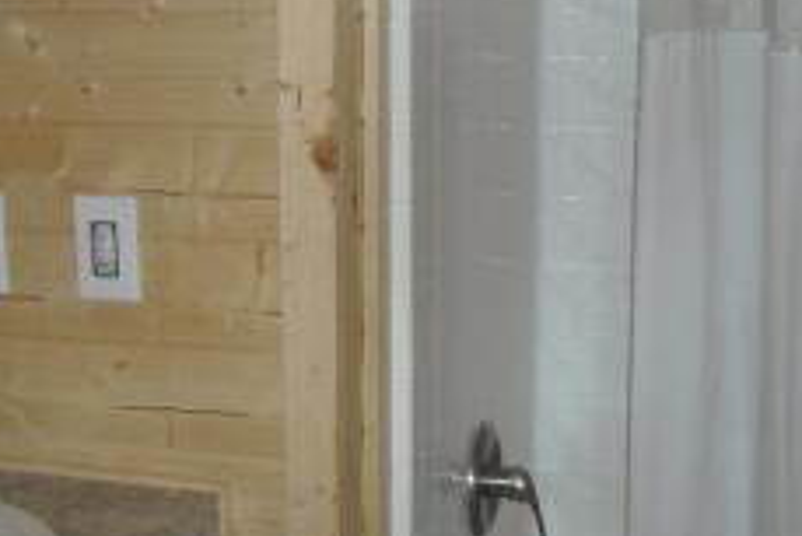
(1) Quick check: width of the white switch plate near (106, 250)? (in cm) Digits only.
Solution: 6.4
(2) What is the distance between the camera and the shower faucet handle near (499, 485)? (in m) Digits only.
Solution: 2.421
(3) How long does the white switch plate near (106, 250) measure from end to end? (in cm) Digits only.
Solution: 11.6
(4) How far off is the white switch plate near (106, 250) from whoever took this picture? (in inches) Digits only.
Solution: 82.9
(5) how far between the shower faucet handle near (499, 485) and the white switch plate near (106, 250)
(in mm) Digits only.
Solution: 654
